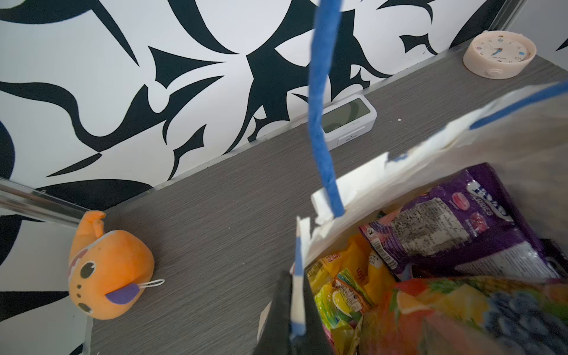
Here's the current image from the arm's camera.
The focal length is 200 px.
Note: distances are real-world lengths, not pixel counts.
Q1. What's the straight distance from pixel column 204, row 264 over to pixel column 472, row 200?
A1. The distance separating pixel column 204, row 264 and pixel column 472, row 200 is roughly 40.3 cm.

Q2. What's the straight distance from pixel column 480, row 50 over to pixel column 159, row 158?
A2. The distance separating pixel column 480, row 50 and pixel column 159, row 158 is roughly 81.9 cm.

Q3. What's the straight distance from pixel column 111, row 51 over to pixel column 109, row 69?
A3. The distance separating pixel column 111, row 51 and pixel column 109, row 69 is roughly 2.7 cm.

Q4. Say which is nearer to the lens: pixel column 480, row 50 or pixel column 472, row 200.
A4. Of pixel column 480, row 50 and pixel column 472, row 200, the lower depth value goes to pixel column 472, row 200.

